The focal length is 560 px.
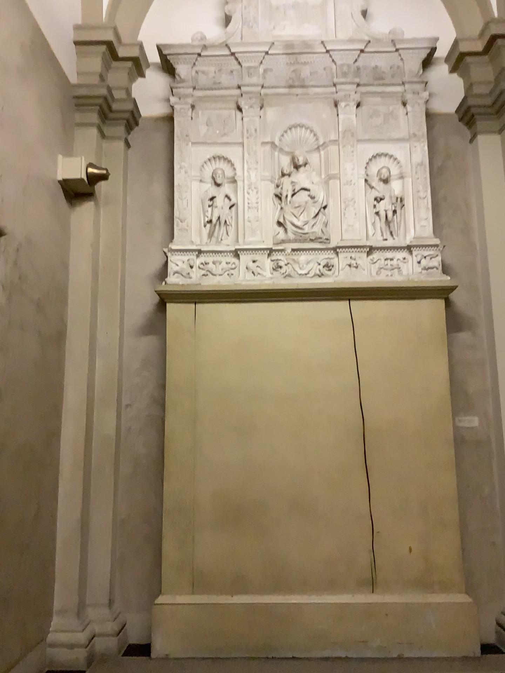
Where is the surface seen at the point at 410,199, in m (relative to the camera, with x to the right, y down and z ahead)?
(1.27, -1.04, 4.49)

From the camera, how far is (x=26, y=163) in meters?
3.43

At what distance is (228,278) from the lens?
4375mm

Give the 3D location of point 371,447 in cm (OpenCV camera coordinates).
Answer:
(88, 87, 412)

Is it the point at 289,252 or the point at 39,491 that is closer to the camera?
the point at 39,491

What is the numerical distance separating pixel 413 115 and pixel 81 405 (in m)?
3.55

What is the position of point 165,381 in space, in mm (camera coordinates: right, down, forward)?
(-656, 398, 4293)

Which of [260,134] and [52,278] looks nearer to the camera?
[52,278]

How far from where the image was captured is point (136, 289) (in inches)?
181

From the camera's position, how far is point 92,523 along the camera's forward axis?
4121 mm

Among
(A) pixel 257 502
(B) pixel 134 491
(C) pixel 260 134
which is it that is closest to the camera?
(A) pixel 257 502

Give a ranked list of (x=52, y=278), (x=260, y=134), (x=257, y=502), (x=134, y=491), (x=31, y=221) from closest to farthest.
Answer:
(x=31, y=221)
(x=52, y=278)
(x=257, y=502)
(x=134, y=491)
(x=260, y=134)

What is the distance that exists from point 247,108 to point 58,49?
1523mm

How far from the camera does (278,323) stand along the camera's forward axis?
4309mm

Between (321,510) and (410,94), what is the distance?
11.3 ft

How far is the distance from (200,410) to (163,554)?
3.47 feet

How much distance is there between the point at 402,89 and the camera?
15.5ft

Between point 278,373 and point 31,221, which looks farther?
point 278,373

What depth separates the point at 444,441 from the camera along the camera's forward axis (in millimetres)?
4188

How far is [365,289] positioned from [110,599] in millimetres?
2992

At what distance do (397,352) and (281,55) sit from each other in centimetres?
267

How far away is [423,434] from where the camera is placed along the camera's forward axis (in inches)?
162

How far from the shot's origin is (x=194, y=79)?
4.75 metres
